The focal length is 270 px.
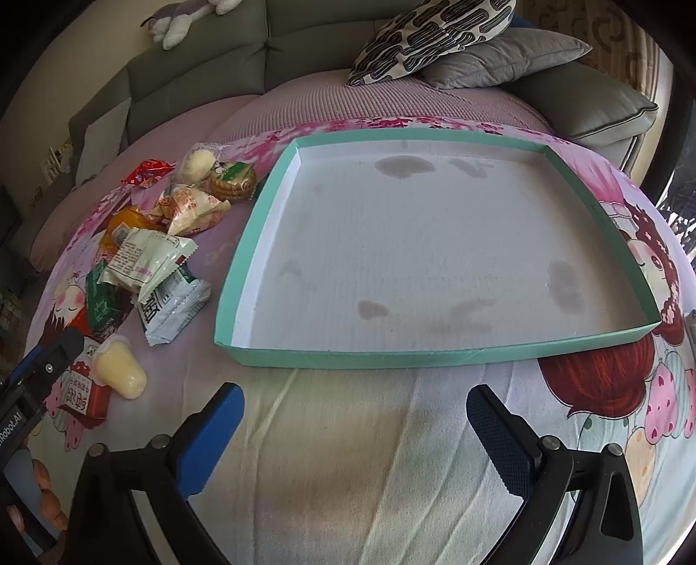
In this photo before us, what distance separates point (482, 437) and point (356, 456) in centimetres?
6.1

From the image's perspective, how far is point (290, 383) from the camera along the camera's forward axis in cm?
14.0

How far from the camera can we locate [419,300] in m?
0.156

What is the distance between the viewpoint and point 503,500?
0.297ft

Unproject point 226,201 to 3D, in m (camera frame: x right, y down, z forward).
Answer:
(-0.120, -0.100, 0.219)

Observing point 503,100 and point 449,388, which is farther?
point 503,100

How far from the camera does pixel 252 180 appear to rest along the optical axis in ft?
0.766

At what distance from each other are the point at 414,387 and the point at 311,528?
9.2cm

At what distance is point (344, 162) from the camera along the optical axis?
0.248 m

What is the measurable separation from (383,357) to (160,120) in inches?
49.99

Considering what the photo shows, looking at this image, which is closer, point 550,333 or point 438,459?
point 438,459

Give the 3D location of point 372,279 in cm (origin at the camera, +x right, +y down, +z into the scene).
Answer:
(1.2, -1.7, 16.7)

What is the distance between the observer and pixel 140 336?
17.3 centimetres

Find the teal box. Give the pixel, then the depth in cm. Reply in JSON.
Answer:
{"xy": [440, 358], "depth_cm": 11.8}

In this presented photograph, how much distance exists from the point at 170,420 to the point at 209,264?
126 mm

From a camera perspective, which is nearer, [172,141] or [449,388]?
[449,388]

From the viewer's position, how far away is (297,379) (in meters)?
0.141

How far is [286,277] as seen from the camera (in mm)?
176
